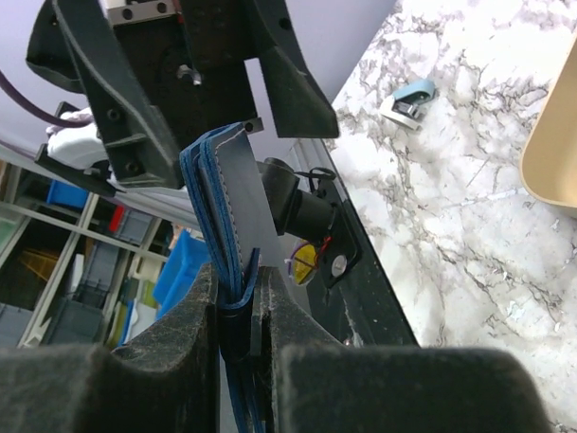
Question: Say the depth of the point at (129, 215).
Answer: ~2.60 m

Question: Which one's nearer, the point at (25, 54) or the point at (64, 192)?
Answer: the point at (25, 54)

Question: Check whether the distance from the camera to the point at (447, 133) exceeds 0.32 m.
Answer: yes

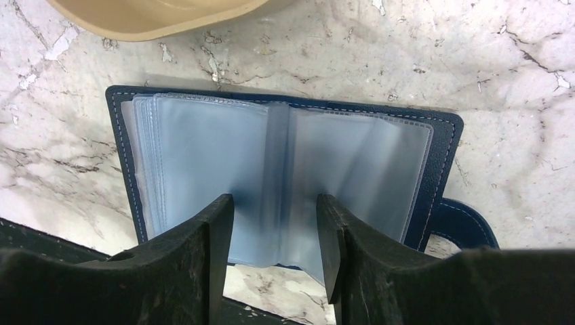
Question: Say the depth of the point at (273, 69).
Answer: ~0.13 m

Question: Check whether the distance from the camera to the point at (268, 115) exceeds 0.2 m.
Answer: no

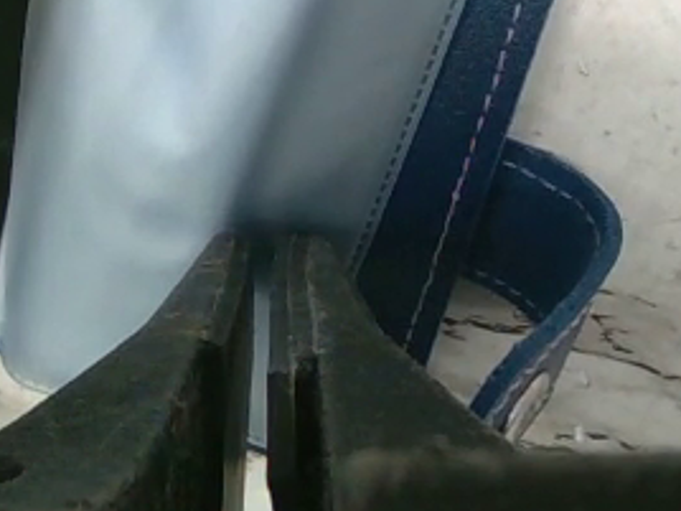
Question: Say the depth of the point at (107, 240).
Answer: ~0.16 m

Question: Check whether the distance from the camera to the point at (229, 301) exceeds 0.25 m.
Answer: no

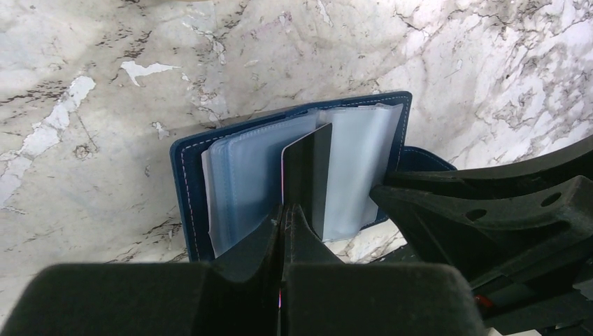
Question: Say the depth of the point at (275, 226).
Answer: ~0.11 m

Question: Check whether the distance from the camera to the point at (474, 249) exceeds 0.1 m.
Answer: yes

